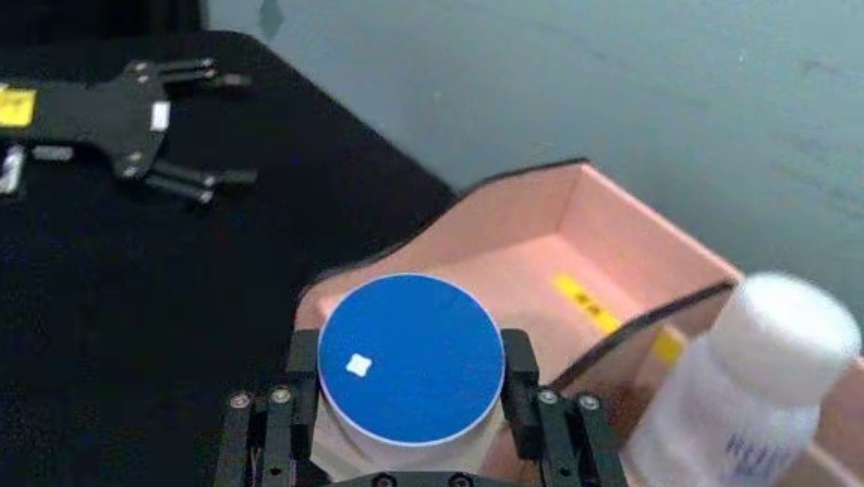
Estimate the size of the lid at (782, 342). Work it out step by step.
True size ~ 4.0 cm
Edge pixels: (753, 390), (818, 287)
Apparent size = sqrt((818 - 753)**2 + (390 - 287)**2) = 122 px
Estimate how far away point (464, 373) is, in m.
0.144
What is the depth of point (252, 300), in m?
0.415
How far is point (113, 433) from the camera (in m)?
0.316
